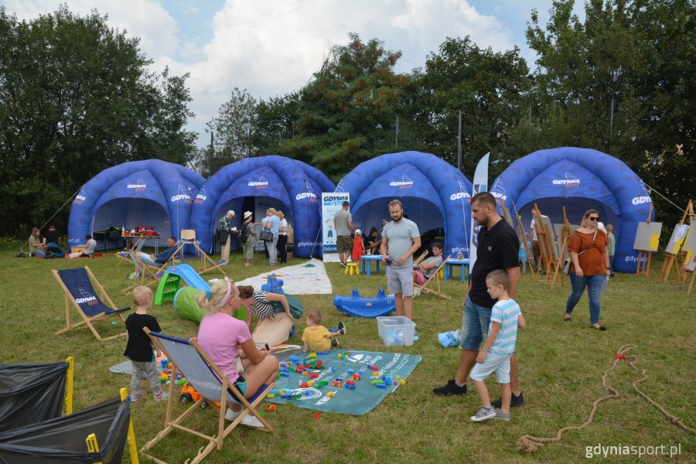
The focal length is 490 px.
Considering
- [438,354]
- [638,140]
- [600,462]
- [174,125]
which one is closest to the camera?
[600,462]

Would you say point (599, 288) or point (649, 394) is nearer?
point (649, 394)

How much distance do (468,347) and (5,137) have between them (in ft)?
74.8

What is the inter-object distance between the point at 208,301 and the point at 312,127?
79.3 feet

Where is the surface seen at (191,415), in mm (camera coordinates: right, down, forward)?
(-1257, 1474, 3910)

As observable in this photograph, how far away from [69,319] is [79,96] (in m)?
19.1

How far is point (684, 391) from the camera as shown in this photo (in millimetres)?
4297

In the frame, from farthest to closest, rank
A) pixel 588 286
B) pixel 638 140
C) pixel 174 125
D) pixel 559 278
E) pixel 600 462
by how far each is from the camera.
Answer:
pixel 174 125 → pixel 638 140 → pixel 559 278 → pixel 588 286 → pixel 600 462

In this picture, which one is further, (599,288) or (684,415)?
(599,288)

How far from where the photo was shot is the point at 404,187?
1435cm

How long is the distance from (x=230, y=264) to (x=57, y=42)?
1477 centimetres

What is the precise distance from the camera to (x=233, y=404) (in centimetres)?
352

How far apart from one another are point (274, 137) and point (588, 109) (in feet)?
60.9

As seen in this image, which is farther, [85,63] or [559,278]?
[85,63]

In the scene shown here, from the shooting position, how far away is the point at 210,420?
3814 millimetres

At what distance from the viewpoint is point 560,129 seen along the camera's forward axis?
17.6 metres

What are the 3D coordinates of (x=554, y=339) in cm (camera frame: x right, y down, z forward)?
(251, 131, 593)

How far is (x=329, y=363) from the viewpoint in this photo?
5145mm

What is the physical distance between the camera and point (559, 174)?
13133mm

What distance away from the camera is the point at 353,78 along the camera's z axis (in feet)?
86.7

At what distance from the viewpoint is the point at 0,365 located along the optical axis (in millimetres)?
2889

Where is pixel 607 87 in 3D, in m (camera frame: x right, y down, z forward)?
(9.66, -5.37, 18.14)

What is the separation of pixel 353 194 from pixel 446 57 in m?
16.0
